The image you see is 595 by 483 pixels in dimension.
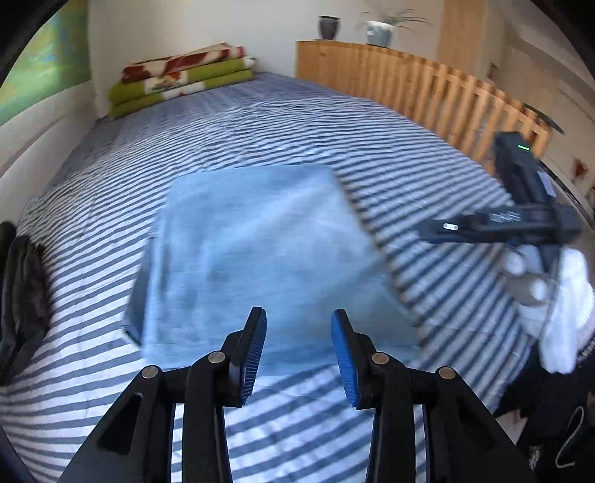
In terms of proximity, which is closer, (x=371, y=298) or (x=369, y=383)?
(x=369, y=383)

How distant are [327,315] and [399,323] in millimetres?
54

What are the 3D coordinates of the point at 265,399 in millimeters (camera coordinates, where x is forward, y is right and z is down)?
(118, -20, 88)

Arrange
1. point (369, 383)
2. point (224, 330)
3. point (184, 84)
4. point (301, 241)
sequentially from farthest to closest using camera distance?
point (184, 84) → point (301, 241) → point (224, 330) → point (369, 383)

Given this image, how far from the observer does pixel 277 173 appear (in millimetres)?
254

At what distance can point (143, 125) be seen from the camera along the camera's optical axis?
1.610ft

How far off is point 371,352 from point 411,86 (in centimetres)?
82.3

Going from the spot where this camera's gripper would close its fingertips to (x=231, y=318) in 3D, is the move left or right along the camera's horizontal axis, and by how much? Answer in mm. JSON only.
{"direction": "left", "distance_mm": 46}

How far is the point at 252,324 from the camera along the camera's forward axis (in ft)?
0.29

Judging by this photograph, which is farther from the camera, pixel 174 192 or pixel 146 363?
pixel 174 192

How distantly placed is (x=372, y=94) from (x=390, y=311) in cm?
88.1

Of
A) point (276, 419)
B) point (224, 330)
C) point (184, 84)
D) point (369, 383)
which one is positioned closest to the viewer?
point (369, 383)

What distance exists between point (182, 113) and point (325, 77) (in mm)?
745

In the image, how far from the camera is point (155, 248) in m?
0.19

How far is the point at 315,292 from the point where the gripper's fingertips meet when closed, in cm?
3.7

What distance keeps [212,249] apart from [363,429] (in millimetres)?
179

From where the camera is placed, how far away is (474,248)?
0.675 ft

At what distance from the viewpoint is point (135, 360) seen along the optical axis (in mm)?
123

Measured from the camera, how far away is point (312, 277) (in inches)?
6.81

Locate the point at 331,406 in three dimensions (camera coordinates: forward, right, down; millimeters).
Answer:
(116, 20, 92)

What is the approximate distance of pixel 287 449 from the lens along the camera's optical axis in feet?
0.32

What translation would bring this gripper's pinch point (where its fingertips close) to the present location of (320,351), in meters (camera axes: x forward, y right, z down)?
(0.008, 0.015, 0.029)

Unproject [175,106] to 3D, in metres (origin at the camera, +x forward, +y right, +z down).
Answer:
(0.590, -0.427, -0.513)

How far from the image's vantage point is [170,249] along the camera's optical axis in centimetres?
18.7

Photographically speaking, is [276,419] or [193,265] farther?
[193,265]

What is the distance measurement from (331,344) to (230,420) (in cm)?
8.3

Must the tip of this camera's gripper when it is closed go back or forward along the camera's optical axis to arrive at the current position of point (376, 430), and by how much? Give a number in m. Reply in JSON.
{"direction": "back", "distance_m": 0.089}
